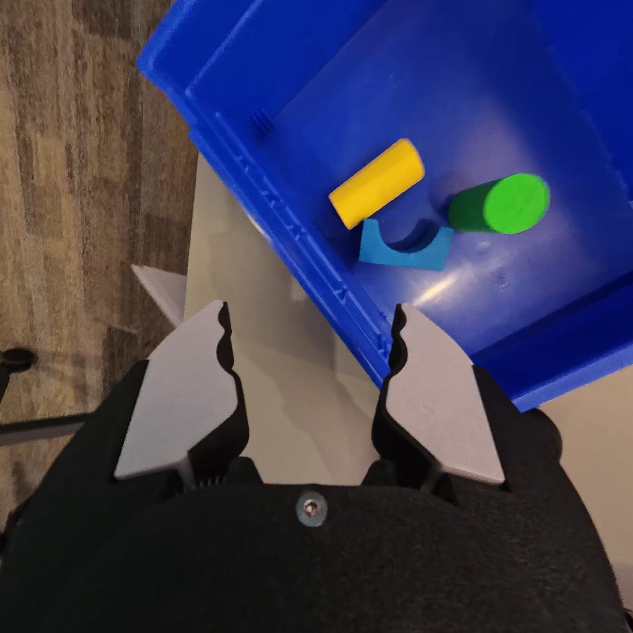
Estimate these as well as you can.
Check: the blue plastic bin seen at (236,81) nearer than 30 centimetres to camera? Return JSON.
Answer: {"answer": true}
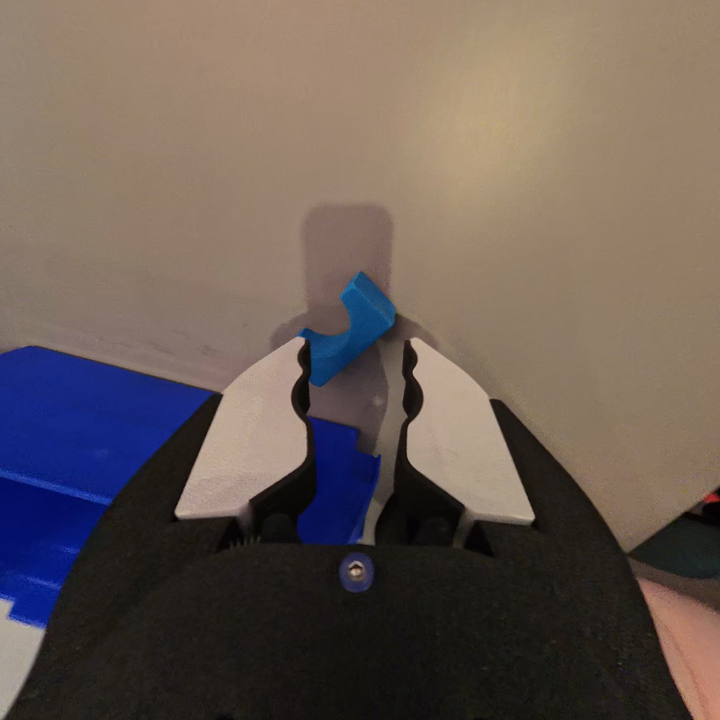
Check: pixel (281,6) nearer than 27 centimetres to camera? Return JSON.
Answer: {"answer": true}
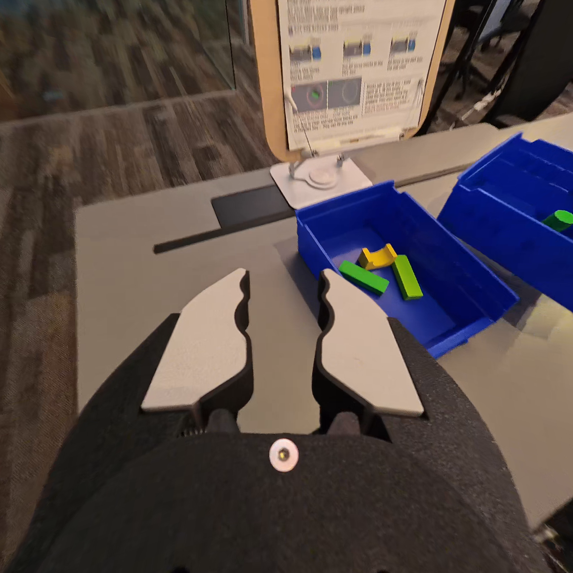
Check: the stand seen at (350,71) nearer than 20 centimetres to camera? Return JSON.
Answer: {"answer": false}
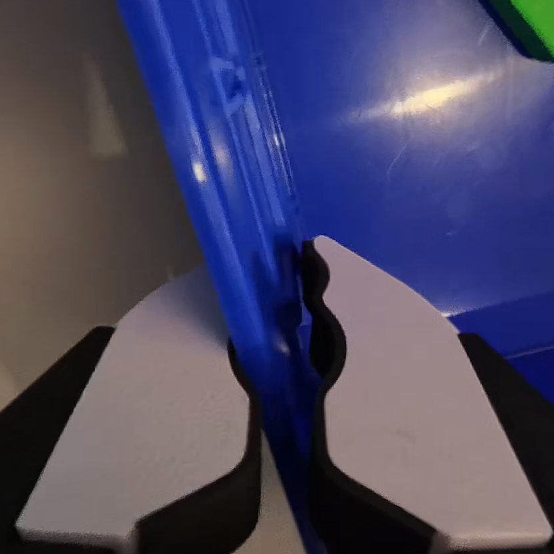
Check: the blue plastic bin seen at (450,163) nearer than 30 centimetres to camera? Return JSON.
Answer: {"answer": true}
